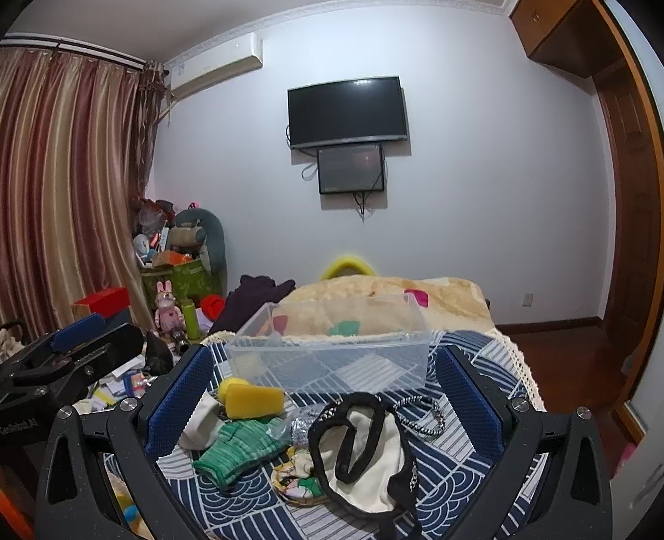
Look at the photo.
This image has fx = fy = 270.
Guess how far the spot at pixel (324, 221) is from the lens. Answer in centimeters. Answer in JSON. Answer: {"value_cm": 169.3}
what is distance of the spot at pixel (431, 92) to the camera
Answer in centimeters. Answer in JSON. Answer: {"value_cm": 134.5}
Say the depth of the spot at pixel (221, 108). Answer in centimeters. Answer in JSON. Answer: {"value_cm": 163.8}
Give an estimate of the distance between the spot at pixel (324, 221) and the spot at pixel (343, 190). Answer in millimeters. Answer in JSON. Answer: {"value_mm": 251}
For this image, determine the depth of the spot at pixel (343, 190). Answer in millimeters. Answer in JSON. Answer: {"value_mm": 1550}
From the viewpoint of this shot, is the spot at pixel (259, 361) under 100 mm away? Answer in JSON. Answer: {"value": false}
